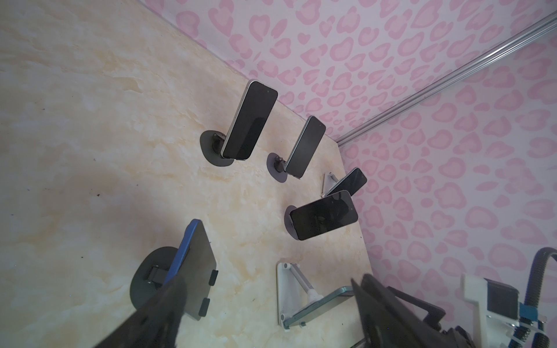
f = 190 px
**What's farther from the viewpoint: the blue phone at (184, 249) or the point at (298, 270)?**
The point at (298, 270).

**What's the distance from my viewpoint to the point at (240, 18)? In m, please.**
0.507 meters.

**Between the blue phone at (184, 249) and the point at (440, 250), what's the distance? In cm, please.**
84.4 centimeters.

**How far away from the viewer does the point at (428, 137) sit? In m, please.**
0.756 meters.

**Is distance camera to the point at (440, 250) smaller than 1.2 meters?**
Yes.

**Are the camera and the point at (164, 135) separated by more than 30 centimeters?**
Yes.

